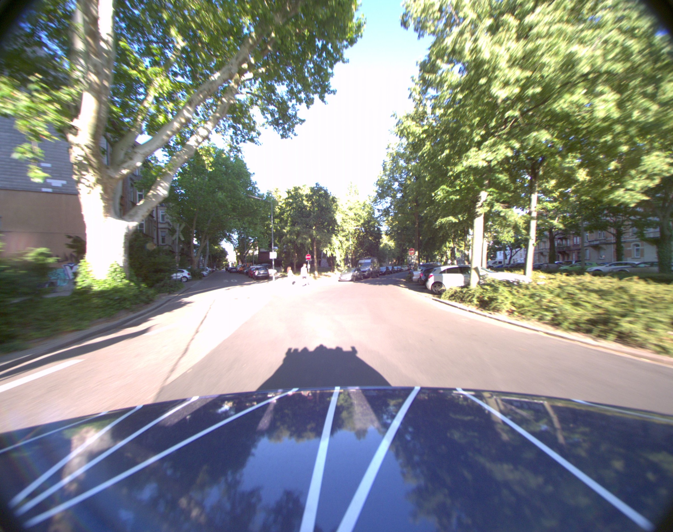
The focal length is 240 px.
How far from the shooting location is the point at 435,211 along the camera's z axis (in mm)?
10004

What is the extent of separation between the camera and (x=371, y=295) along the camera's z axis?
1204 cm

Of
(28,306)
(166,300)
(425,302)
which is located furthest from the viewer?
(166,300)

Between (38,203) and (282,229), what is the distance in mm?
20531

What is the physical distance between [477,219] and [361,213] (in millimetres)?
25965

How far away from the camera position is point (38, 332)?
5.25m

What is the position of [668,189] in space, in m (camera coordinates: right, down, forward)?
(26.81, -6.43, 19.19)

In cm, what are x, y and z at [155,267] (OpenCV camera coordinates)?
(-1030, -4, 1336)

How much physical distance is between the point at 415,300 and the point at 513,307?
3980 mm

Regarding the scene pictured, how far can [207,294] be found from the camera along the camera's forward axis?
13983mm

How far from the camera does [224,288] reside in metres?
18.8

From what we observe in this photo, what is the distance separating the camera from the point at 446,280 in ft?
37.9

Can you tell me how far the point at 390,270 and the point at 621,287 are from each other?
117 feet

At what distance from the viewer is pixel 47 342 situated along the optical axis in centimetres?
510

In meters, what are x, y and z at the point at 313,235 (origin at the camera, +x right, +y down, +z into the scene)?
(-2.88, -3.90, 27.81)

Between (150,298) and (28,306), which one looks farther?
(150,298)

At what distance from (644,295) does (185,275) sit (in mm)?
31138

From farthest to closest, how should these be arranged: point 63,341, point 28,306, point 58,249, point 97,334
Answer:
point 58,249, point 97,334, point 63,341, point 28,306

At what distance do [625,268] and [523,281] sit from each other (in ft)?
62.2

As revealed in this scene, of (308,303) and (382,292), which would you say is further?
(382,292)

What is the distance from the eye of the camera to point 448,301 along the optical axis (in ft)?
30.4

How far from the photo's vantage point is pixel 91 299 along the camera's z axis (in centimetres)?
770

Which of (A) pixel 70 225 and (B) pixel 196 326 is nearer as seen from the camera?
(B) pixel 196 326
